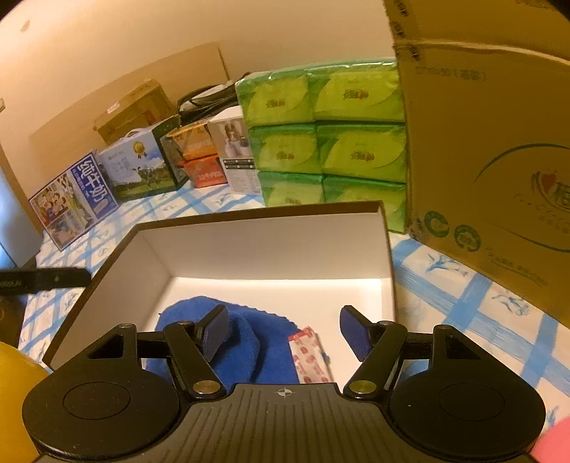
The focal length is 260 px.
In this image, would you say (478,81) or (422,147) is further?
(422,147)

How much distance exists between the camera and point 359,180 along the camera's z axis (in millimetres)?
366

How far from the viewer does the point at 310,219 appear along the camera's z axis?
0.281m

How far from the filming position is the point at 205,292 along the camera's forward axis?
1.246ft

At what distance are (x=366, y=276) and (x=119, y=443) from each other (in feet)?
1.045

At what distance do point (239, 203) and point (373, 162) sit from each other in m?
0.309

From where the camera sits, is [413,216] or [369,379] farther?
[413,216]

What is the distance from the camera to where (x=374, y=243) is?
28.2 cm

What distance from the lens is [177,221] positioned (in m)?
0.331

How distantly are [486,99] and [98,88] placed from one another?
1698mm

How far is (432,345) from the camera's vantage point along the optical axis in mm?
73

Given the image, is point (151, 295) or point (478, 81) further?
point (151, 295)

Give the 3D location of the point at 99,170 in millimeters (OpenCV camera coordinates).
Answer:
(-601, -247, 689)

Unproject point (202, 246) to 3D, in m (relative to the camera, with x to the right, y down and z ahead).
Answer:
(-0.111, 0.000, 0.347)

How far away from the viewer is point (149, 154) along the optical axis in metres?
0.657

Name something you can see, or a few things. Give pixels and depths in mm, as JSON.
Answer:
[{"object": "large cardboard carton", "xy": [491, 149], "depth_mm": 186}, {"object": "open white box", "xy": [263, 245], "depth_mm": 322}]

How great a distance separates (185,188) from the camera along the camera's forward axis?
724 mm

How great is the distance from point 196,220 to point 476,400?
0.328 metres
